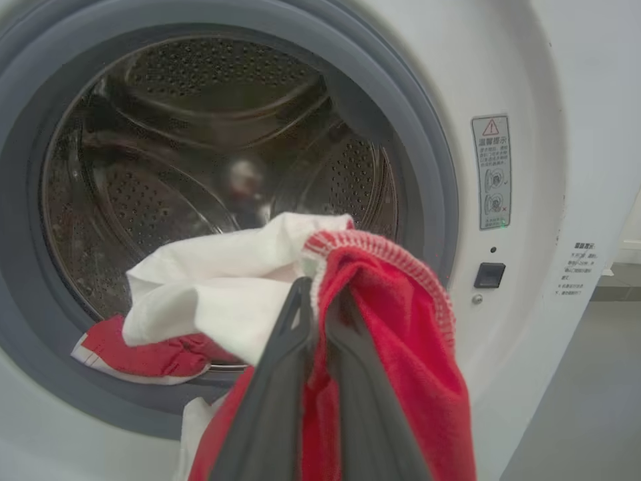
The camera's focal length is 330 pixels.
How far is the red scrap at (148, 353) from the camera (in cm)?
27.9
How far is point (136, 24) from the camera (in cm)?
15.5
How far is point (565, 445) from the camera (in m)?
0.618
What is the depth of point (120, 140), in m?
0.441
